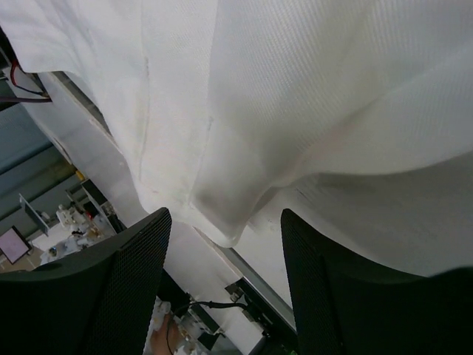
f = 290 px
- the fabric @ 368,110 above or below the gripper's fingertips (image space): Above.
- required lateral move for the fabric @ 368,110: Right.
